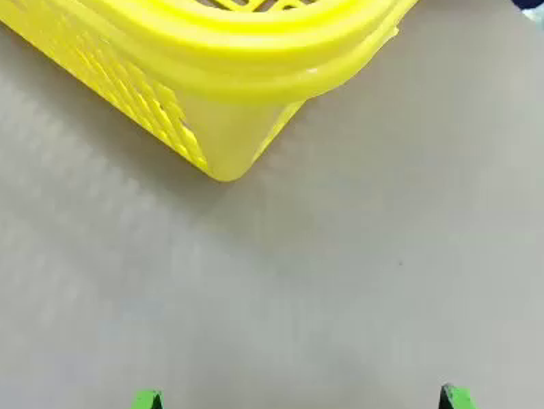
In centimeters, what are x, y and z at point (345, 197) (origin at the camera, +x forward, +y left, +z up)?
(26.6, -3.9, 0.4)

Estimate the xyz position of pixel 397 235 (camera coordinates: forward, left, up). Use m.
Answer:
(0.259, -0.066, -0.016)

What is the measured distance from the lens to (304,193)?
0.268 meters

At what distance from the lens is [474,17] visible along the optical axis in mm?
294

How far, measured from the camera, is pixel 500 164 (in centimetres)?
26.7

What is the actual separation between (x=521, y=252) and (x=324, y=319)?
11.7 cm

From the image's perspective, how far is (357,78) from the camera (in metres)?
0.282

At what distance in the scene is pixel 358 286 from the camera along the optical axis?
25.4cm

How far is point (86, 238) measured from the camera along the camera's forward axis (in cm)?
26.7

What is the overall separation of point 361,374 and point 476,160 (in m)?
0.135

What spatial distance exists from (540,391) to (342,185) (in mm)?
161

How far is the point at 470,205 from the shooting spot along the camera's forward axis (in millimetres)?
261

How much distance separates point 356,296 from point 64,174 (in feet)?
0.591

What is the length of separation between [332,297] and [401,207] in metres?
0.061

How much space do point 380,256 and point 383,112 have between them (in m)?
0.082

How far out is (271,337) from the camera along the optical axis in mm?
250

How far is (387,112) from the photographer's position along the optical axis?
0.276 meters

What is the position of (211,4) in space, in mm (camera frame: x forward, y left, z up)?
(301, 39, 128)
